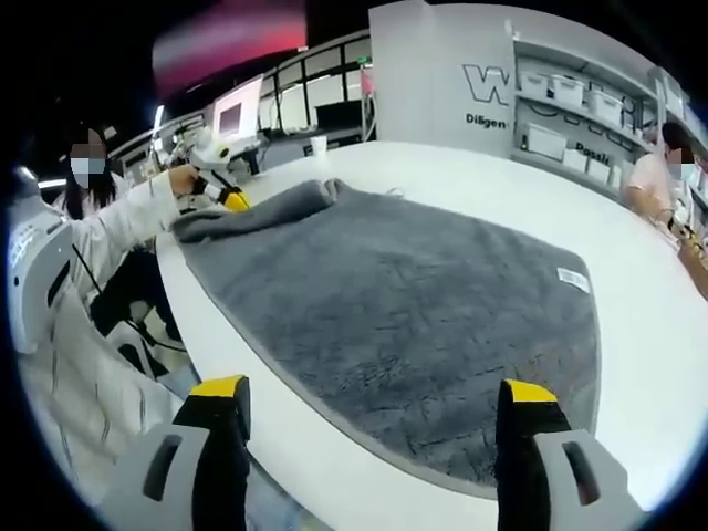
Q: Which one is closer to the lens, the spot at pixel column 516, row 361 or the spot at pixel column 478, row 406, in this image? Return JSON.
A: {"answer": "spot at pixel column 478, row 406"}
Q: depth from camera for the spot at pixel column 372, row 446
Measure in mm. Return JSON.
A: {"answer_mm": 122}
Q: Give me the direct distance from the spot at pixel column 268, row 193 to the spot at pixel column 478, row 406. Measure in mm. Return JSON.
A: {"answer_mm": 606}
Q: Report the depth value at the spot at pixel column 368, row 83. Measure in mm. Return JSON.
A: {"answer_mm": 2116}
